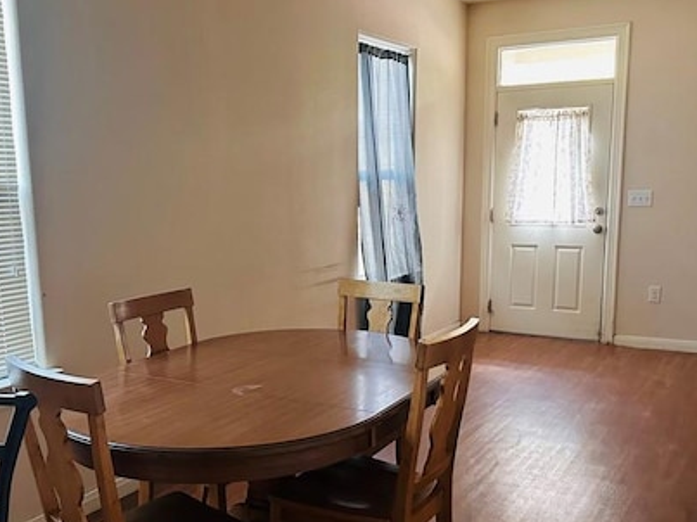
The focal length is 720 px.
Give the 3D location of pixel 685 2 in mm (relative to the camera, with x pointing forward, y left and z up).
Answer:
(5358, -2367, 1812)

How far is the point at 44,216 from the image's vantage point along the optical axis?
8.72 ft

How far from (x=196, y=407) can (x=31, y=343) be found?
109 centimetres

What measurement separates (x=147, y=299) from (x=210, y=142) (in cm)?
111

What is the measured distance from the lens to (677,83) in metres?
5.45

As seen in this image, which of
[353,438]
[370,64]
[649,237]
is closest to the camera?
[353,438]

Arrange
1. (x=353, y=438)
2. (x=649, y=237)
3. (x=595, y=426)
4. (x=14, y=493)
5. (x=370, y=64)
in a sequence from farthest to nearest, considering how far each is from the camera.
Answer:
1. (x=649, y=237)
2. (x=370, y=64)
3. (x=595, y=426)
4. (x=14, y=493)
5. (x=353, y=438)

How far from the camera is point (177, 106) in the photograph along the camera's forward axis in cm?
324

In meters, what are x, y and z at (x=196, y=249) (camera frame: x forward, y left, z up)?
(3.36, 0.71, 0.05)

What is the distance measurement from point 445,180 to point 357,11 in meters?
1.79

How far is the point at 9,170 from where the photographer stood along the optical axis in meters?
2.57

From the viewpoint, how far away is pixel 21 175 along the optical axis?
2599mm

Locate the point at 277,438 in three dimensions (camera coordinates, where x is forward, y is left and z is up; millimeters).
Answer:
(1670, 167, -417)

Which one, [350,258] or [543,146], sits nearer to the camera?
[350,258]

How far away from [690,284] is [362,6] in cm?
317

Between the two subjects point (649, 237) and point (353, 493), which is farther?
point (649, 237)

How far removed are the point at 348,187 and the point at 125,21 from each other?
6.22 ft

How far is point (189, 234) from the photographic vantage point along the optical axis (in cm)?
332

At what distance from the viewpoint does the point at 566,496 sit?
9.94 ft

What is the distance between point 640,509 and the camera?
9.60 feet

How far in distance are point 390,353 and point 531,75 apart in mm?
4177

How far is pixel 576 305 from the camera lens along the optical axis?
19.4 ft

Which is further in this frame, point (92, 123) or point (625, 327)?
point (625, 327)
